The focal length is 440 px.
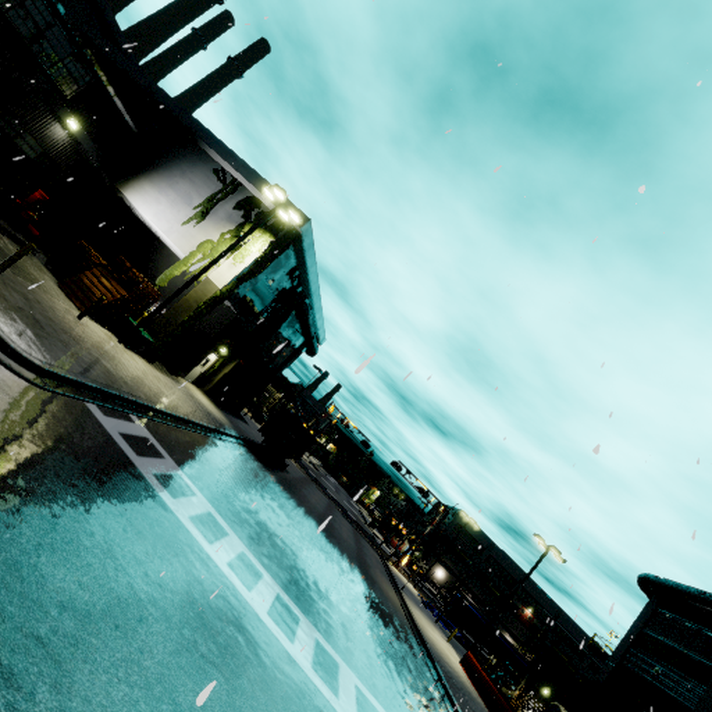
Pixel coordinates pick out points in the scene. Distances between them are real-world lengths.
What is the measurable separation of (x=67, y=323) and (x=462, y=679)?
27180 millimetres

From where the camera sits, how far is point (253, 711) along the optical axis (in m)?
6.88

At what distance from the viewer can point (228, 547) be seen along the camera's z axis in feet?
37.7

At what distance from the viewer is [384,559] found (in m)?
49.1

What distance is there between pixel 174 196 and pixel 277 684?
74.6ft

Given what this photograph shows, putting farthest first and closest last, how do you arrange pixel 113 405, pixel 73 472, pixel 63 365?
1. pixel 113 405
2. pixel 63 365
3. pixel 73 472

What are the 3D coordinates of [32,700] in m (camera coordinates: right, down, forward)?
(-2.89, 3.04, 4.03)

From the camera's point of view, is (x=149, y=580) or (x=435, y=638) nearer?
(x=149, y=580)

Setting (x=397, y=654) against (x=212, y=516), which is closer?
(x=212, y=516)

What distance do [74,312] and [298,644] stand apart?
538 inches

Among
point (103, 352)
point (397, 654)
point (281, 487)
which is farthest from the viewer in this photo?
point (281, 487)

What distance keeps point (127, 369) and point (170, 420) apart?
249cm

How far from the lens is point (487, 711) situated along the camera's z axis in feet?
81.0

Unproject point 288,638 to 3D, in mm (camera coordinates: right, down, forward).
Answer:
(-1536, 6188, 10179)

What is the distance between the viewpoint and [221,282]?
21.7m

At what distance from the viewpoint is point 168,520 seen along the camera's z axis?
9.58 metres

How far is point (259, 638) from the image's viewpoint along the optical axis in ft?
29.3

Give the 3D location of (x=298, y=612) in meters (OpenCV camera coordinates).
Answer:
(-1.58, 6.71, 12.15)

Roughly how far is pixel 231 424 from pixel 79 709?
25.9m

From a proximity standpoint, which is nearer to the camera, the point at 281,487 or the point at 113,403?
the point at 113,403

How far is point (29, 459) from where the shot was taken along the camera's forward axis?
22.4ft

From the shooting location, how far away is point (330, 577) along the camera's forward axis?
19.2 metres

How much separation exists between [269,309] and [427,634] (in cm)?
2271
